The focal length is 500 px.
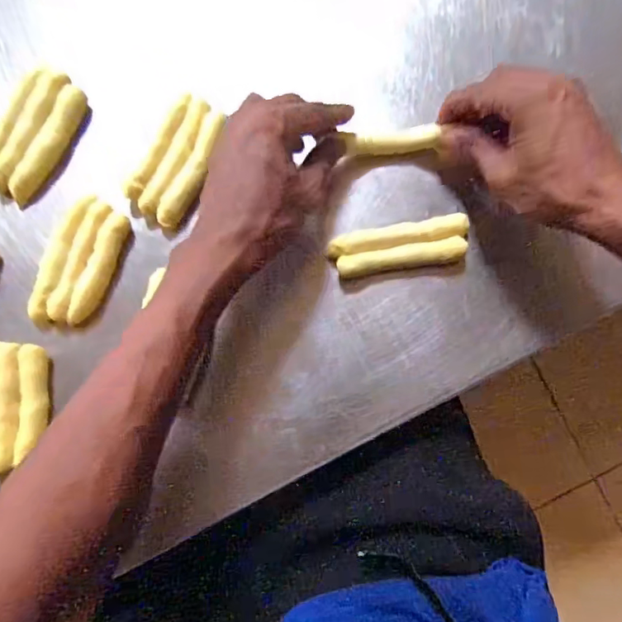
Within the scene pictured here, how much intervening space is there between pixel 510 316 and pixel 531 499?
160 millimetres

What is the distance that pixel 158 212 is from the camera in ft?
1.34

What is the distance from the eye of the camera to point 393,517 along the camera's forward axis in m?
0.42

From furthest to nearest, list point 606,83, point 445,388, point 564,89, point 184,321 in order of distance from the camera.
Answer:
point 606,83, point 445,388, point 564,89, point 184,321

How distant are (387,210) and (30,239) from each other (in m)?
0.30

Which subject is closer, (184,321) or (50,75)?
(184,321)

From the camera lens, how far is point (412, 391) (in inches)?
15.66

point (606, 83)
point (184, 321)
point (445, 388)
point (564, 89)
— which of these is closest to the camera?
point (184, 321)

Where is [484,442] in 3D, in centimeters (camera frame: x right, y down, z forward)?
(16.0, 12.2, 44.1)

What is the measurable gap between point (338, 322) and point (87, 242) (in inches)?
8.30

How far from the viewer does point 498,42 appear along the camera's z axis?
1.477 ft

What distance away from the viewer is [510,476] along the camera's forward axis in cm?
42.5

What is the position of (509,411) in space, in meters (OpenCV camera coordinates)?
(0.179, 0.092, 0.435)

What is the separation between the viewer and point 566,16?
45.1cm

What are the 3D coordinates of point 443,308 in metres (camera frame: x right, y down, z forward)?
(0.108, 0.000, 0.406)

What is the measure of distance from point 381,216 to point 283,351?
0.14 metres

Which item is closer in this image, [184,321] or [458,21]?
[184,321]

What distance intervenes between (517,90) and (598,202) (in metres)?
0.09

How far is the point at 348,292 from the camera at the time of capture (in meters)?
0.41

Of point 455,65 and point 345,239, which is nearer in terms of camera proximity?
point 345,239

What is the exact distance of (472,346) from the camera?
0.40m

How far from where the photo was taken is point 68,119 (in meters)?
0.43

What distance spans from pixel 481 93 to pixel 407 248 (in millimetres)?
114
